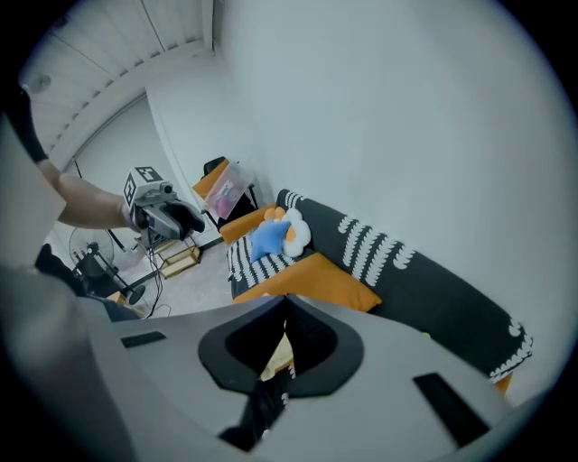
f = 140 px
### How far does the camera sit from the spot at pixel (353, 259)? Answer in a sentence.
It's about 52.5 cm away.

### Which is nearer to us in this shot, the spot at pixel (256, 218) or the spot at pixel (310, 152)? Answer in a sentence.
That's the spot at pixel (310, 152).

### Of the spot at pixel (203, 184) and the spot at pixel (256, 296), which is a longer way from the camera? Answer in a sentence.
I'd go with the spot at pixel (203, 184).

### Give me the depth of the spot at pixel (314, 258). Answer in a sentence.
The depth is 68.0 cm.

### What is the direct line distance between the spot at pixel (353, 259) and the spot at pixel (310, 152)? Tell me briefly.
Around 54.8 cm.

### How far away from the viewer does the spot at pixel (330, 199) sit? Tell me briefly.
Close to 65.7 cm.

